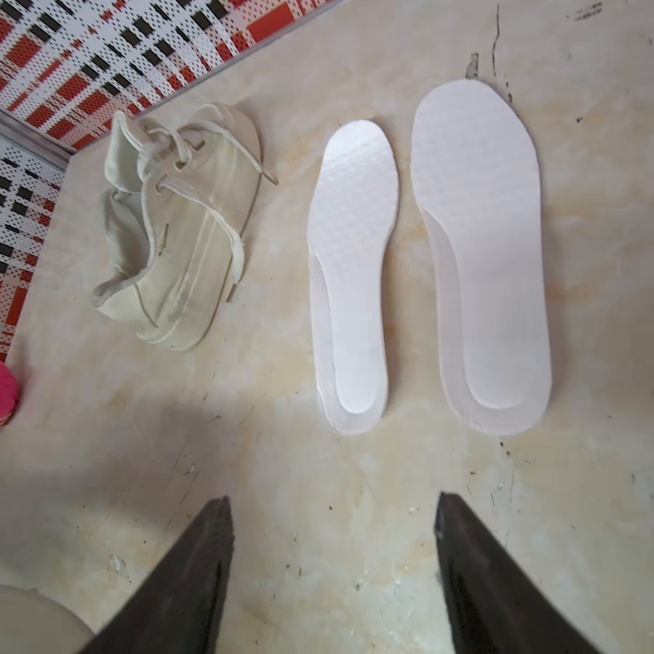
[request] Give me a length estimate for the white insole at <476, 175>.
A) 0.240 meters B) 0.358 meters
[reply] A
